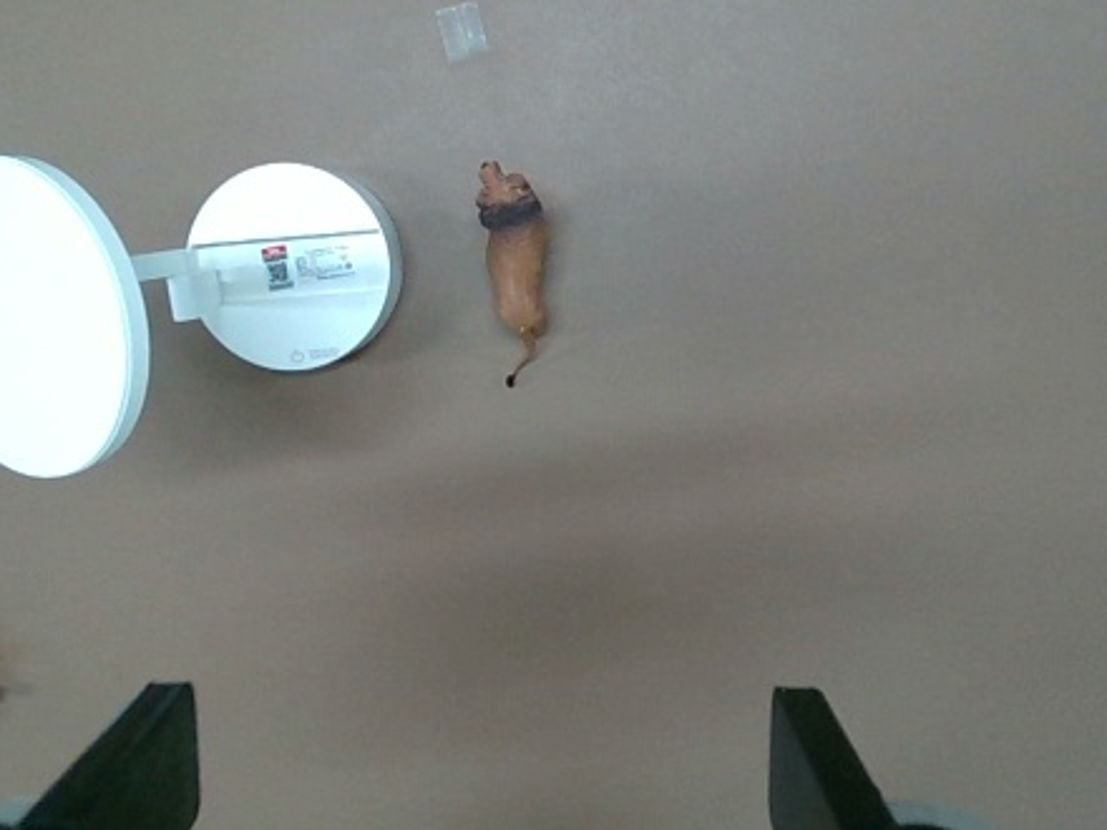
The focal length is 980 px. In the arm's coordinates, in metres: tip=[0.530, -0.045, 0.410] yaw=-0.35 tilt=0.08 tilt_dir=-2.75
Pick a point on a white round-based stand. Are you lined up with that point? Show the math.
White round-based stand: at (23, 277)
Going straight down, the gripper lands at: (575, 344)
Gap right in the image ≈ -0.185 m
Gap up in the image ≈ 0.061 m
Image right, in the arm's axes = (cos(yaw), sin(yaw)) = (cos(-0.35), sin(-0.35)) = (0.939, -0.343)
Image up, in the arm's axes = (-sin(yaw), cos(yaw)) = (0.343, 0.939)
Move = gap right · image right + gap up · image up = -0.185 · (0.939, -0.343) + 0.061 · (0.343, 0.939) = (-0.153, 0.121) m
Goal = tip + move = (0.530, -0.045) + (-0.153, 0.121) = (0.377, 0.076) m
Length of the move = √((-0.153)² + 0.121²) = 0.195 m
Lined up (within 0.02 m)? 0.195 ≥ 0.02, so no
